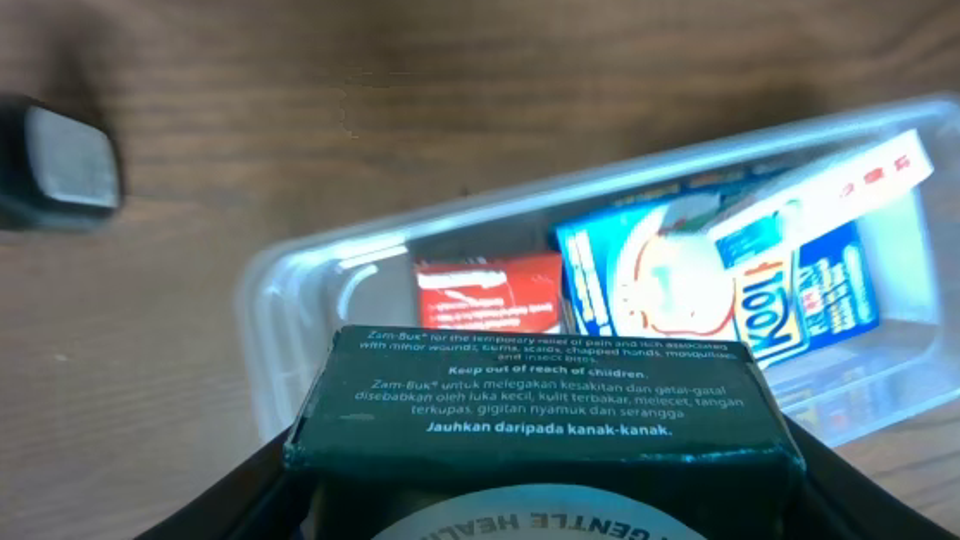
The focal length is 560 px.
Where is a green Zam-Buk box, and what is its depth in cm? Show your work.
Position in the image: (476, 435)
Edges: (290, 433), (788, 433)
Size in pixels = 788 - 290 = 498 px
True size ~ 6.2 cm
Distance from the camera = focal length * true size / size in pixels = 560 * 6.2 / 498 = 7.0 cm
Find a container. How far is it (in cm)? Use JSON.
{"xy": [326, 282], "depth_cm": 28.1}
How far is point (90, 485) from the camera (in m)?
0.255
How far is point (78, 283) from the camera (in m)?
0.256
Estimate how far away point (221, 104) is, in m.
0.272
